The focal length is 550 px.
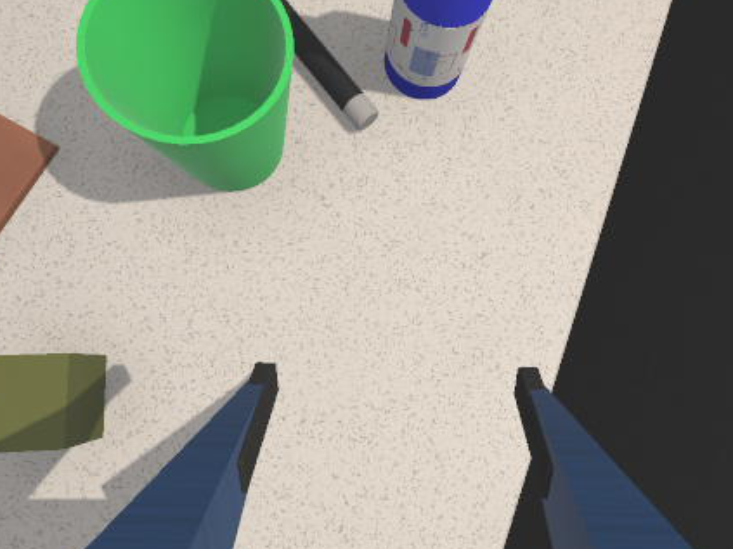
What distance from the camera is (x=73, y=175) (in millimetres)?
294

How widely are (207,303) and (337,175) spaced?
9.6 centimetres

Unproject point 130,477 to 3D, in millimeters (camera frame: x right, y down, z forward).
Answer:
(-113, 98, 271)

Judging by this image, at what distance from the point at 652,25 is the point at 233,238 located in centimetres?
28.0

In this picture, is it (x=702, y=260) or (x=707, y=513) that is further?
(x=702, y=260)

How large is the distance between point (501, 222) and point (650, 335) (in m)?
0.613

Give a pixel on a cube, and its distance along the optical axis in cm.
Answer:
(33, 402), 23.7 cm

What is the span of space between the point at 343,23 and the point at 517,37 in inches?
4.00

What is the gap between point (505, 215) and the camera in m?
0.304

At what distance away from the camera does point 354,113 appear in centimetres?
29.5

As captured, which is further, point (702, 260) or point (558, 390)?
point (558, 390)

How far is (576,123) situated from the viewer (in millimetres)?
316

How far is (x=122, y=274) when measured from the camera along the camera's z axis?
0.941 feet

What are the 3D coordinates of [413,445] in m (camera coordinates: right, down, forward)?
(0.024, 0.088, 0.281)

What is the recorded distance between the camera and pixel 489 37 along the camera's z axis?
322 millimetres

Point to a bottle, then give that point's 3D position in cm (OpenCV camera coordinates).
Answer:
(437, 16), at (3.1, -11.2, 24.0)

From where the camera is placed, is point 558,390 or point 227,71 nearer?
point 227,71

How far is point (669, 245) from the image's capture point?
83.9 cm

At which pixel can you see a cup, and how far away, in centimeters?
(193,63), 27.2 centimeters

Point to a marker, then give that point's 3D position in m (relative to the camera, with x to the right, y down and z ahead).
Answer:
(319, 59), at (-0.024, -0.114, 0.297)

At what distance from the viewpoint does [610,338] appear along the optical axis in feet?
3.000
